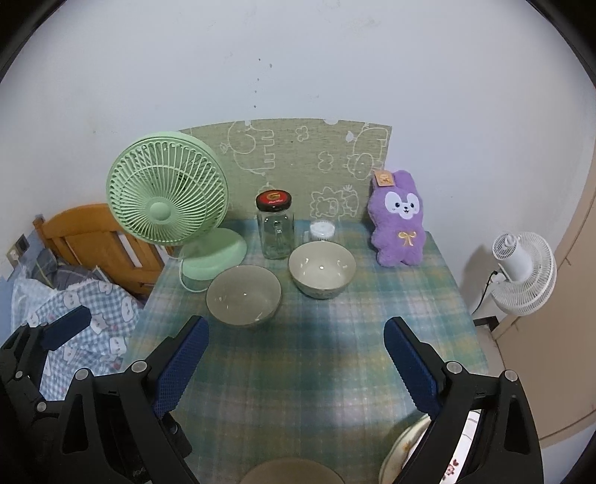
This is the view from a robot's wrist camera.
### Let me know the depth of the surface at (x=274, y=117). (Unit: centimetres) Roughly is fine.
About 43 cm.

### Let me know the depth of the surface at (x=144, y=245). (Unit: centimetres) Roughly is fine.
About 65 cm.

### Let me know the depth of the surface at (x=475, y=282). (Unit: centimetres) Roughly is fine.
About 78 cm.

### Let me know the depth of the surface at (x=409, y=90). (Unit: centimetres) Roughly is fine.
About 36 cm.

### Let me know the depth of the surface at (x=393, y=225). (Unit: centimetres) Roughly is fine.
About 47 cm.

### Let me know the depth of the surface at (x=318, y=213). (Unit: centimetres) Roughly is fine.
About 60 cm.

